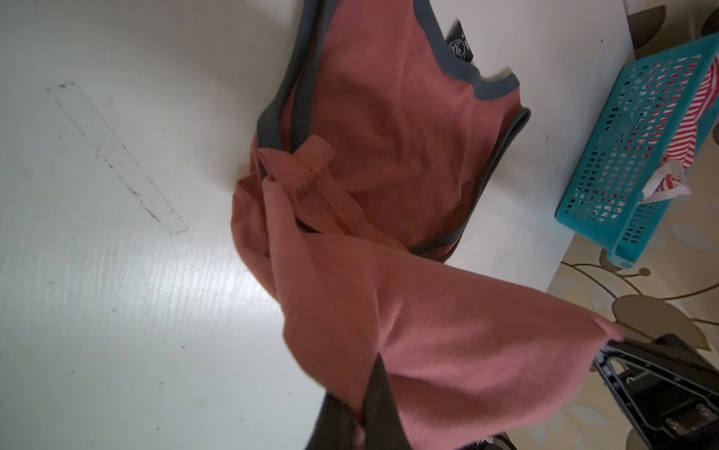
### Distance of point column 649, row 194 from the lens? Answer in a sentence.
Looking through the camera, point column 649, row 194 is about 14.5 in away.

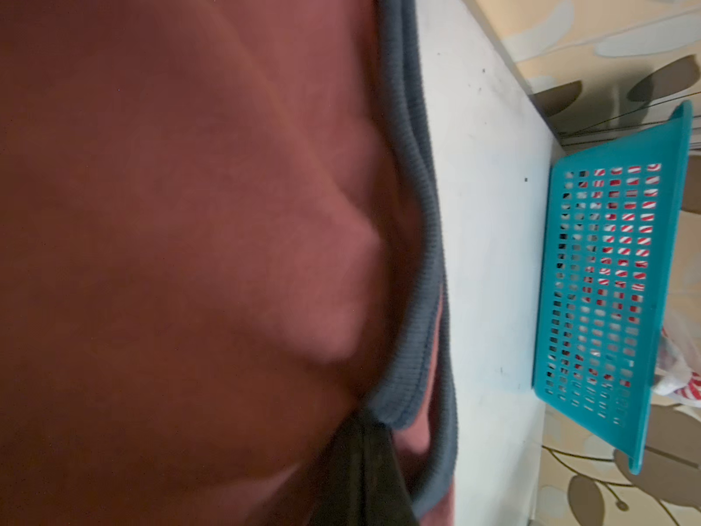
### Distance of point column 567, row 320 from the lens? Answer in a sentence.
Looking through the camera, point column 567, row 320 is about 12.9 in away.

